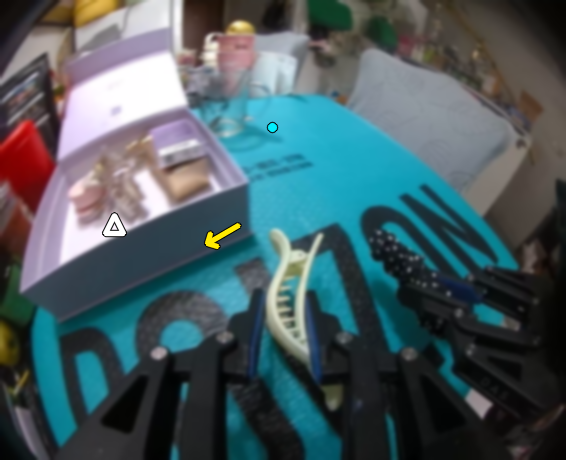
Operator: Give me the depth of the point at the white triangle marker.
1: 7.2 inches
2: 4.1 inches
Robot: 1
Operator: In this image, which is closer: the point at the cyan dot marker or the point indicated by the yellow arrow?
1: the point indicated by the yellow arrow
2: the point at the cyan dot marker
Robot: 1
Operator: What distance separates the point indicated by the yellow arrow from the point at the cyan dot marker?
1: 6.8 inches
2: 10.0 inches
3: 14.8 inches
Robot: 2
